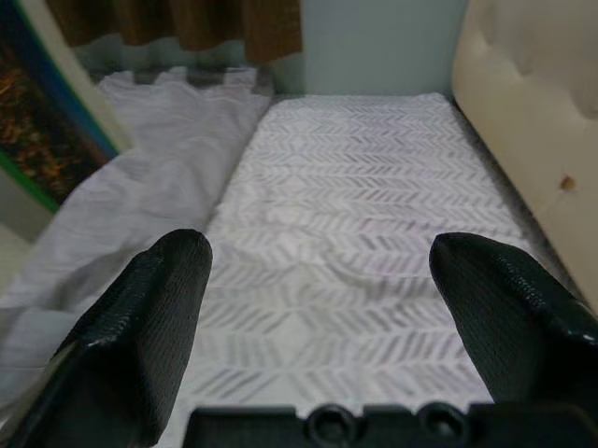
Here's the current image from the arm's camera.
**Ranking the point at [552, 326] and the point at [379, 26] by distance from the camera, which comes out farther?**
the point at [379, 26]

**Camera-wise, the point at [408, 62] or the point at [234, 399], which is closer?**
the point at [234, 399]

**When you look at this picture and think about how far things are from the camera, which would you say is nearer, the point at [148, 56] or the point at [344, 311]?**
the point at [344, 311]

**Determine the distance from the point at [344, 311] to the point at [234, 399]. A rough figure will do. Spell it out.**
fourteen centimetres

**Compute the norm of the vector from the point at [552, 326] to the point at [148, 56]. A rough figure will do. Spell it out.**
one hundred three centimetres

